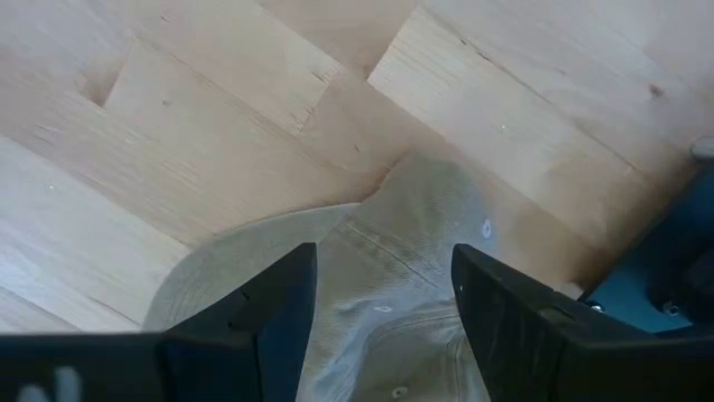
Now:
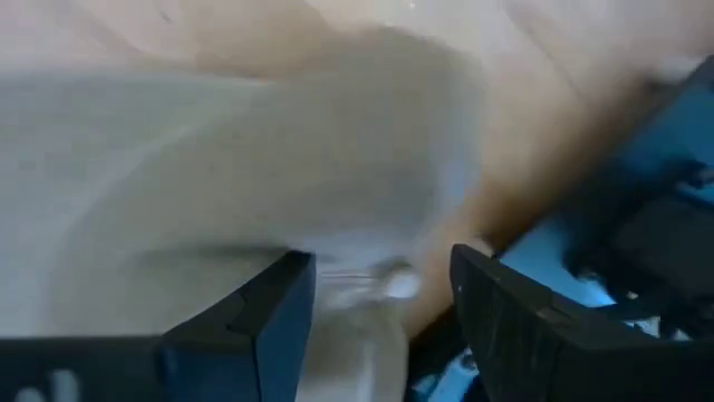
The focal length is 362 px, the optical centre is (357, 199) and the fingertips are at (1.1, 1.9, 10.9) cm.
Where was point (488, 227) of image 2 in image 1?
[577, 273]
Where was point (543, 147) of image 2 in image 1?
[615, 210]
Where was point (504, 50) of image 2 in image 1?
[569, 145]
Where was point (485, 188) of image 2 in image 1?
[570, 243]
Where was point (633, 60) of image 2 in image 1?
[676, 143]
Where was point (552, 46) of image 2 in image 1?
[606, 139]
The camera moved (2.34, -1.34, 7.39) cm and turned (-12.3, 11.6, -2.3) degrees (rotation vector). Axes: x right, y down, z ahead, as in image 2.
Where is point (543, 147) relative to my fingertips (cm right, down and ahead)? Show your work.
Match in image 1: (615, 210)
Lens distortion: small, but the parallax is too slight for a reliable depth
Estimated depth ≈ 16.1 cm
Right of the camera = (x − centre x) × depth ÷ focal length = (543 − 357) × 16.1 ÷ 362 = 8.3 cm
Down from the camera = (y − centre y) × depth ÷ focal length = (147 − 199) × 16.1 ÷ 362 = -2.3 cm
From the fingertips = (right, down, depth) − fingertips = (8.3, -2.3, 16.1) − (1.1, 1.9, 10.9) = (7.2, -4.2, 5.2) cm
Between the fingers? no
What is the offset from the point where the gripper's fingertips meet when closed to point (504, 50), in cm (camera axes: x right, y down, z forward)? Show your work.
Match in image 1: (569, 145)
Lens distortion: small
Without the rotation = (569, 145) rotated by (12.3, -11.6, 2.3) degrees = (491, 78)
Disparity in y = 78 − 50 = 28 px
Pixels from centre = 78 − 199 = -121 px
Depth = (focal length × move down − pixels from centre × move ahead) ÷ disparity = (362 × (-1.34) − (-121) × 7.39) ÷ 28 = (-485.08 − (-894.19)) ÷ 28 = 409.11 ÷ 28 = 14.6 cm
Right of the camera = (x − centre x) × depth ÷ focal length = (504 − 357) × 14.6 ÷ 362 = 5.9 cm
Down from the camera = (y − centre y) × depth ÷ focal length = (50 − 199) × 14.6 ÷ 362 = -6.0 cm
From the fingertips = (right, down, depth) − fingertips = (5.9, -6.0, 14.6) − (1.1, 1.9, 10.9) = (4.8, -7.9, 3.7) cm
Between the fingers? no
